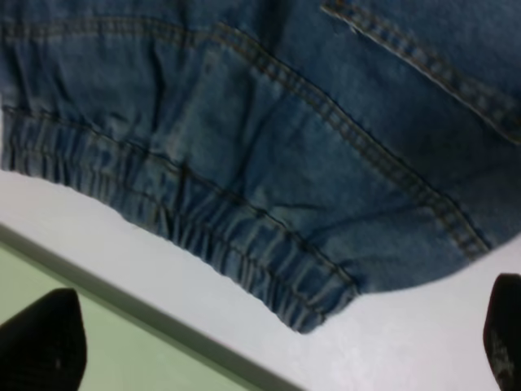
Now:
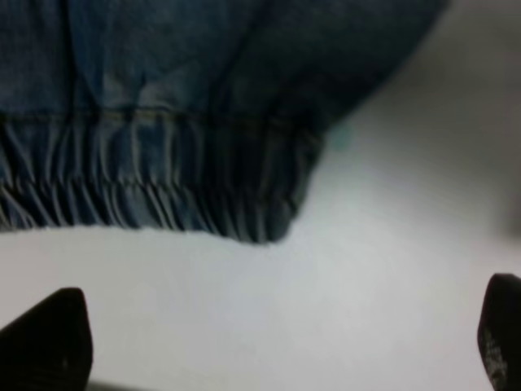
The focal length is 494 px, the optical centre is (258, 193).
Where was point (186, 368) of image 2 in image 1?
[288, 350]
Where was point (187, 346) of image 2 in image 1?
[295, 334]
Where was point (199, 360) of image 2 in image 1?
[301, 347]
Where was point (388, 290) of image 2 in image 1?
[467, 345]
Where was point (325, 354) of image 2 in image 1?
[401, 376]
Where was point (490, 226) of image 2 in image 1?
out of view
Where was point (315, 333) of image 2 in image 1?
[399, 358]
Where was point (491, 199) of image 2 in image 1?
out of view
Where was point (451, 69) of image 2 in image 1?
out of view
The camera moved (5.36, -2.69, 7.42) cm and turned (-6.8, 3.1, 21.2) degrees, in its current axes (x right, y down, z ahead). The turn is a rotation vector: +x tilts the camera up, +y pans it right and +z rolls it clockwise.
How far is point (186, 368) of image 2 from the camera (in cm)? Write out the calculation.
Same point in image 1: (288, 350)
Lens distortion: small
Without the rotation = (288, 350) rotated by (6.8, -3.1, -21.2) degrees = (304, 272)
Shift in x = 304 − 186 = 118 px
Pixels from centre = 304 − 258 = 46 px
Depth = (focal length × move right − pixels from centre × move ahead) / shift = (494 × 5.36 − 46 × 7.42) / 118 = (2647.84 − 341.32) / 118 = 2306.52 / 118 = 19.5 cm
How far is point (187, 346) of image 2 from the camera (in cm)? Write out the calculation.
Same point in image 1: (295, 334)
Lens distortion: small
Without the rotation = (295, 334) rotated by (6.8, -3.1, -21.2) degrees = (305, 256)
Shift in x = 305 − 187 = 118 px
Pixels from centre = 305 − 258 = 47 px
Depth = (focal length × move right − pixels from centre × move ahead) / shift = (494 × 5.36 − 47 × 7.42) / 118 = (2647.84 − 348.74) / 118 = 2299.1 / 118 = 19.5 cm
